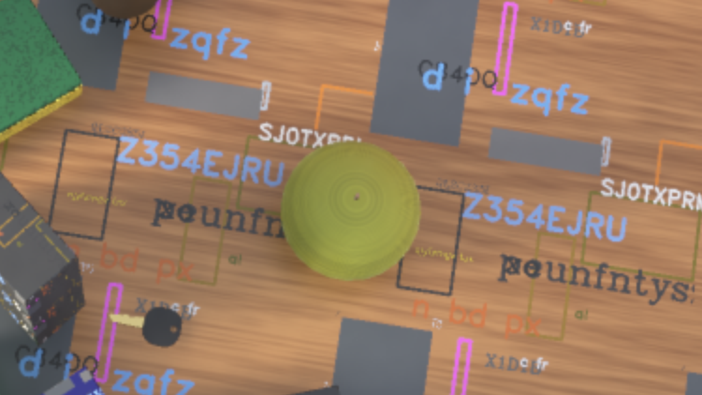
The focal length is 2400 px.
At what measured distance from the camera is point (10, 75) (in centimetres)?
145.1

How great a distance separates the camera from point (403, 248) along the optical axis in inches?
56.21

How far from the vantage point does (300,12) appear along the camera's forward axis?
1505mm

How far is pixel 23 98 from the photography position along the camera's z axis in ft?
4.754

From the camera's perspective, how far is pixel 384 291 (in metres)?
1.477
